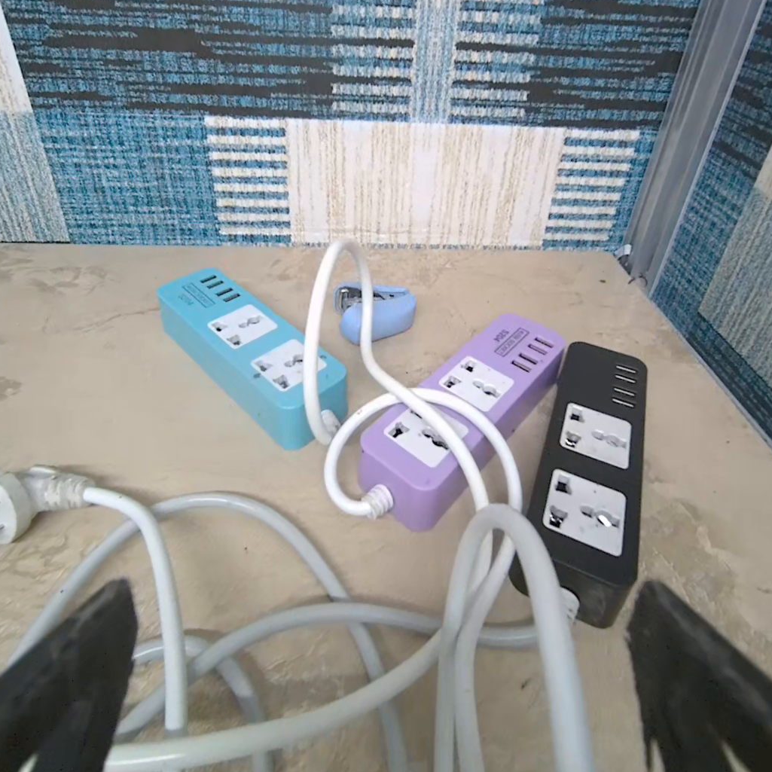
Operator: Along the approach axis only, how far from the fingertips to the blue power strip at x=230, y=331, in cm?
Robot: 23 centimeters forward.
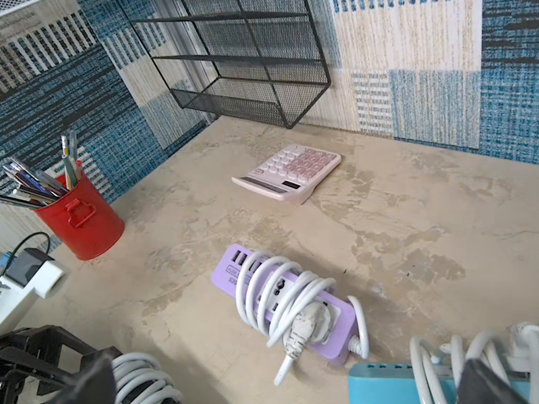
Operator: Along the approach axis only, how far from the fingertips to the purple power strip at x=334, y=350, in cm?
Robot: 16 centimeters forward.
